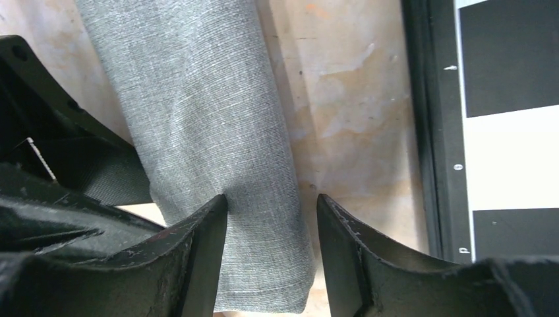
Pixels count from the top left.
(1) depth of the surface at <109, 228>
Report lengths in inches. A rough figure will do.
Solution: Approximately 5 inches.
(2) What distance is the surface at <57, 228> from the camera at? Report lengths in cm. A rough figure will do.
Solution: Approximately 12 centimeters.
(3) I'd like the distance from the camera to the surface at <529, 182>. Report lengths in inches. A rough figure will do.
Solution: Approximately 4 inches.
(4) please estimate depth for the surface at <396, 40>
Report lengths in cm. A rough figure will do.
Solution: Approximately 12 centimeters.
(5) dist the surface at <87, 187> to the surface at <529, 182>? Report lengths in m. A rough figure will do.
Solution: Approximately 0.21 meters.
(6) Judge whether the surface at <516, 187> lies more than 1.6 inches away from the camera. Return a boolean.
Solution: True
